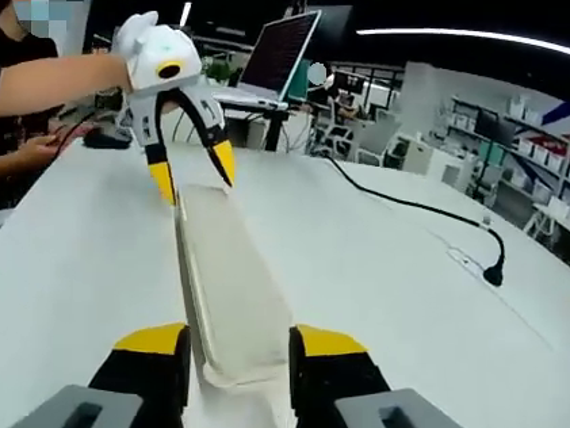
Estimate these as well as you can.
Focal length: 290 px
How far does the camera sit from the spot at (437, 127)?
485.2 centimeters

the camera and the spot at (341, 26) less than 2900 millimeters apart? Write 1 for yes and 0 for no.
1

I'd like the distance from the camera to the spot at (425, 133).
503.3 centimeters

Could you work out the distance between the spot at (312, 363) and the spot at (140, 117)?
28.8 centimeters

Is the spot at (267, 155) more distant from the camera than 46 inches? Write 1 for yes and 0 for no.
0

